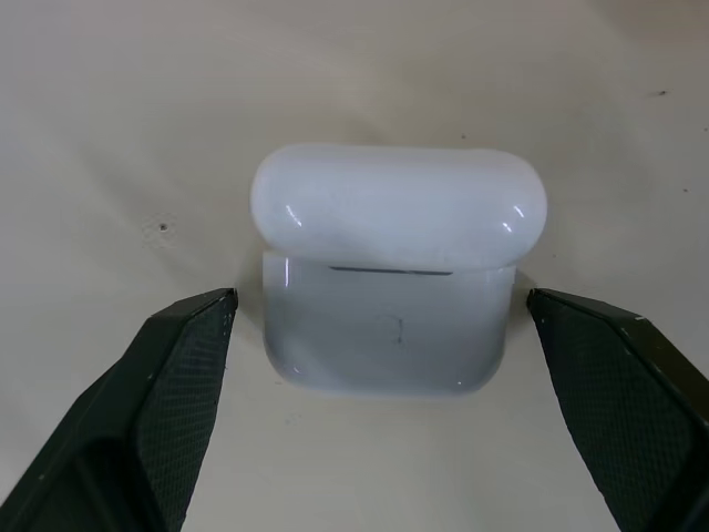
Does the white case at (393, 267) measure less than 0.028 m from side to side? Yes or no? No.
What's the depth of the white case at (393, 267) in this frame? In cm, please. About 7.8 cm.
